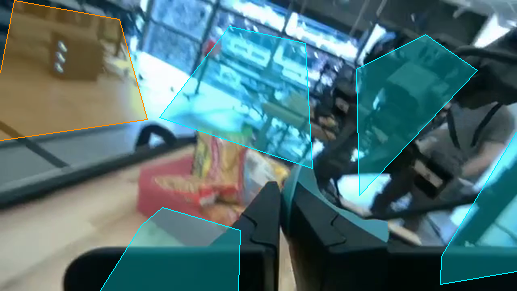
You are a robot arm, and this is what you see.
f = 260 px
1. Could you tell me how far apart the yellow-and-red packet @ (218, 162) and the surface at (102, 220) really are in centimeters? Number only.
20.0
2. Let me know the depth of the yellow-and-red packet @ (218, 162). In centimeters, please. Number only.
47.7
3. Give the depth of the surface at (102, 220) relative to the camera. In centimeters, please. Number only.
37.8
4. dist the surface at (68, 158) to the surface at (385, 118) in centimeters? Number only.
210.3
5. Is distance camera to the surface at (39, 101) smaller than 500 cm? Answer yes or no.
Yes
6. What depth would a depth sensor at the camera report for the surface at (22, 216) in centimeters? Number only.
32.9
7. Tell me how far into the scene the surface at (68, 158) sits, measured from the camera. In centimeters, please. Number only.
180.2
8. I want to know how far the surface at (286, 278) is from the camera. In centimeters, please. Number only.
42.4
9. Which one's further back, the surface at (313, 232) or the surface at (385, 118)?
surface at (385, 118)
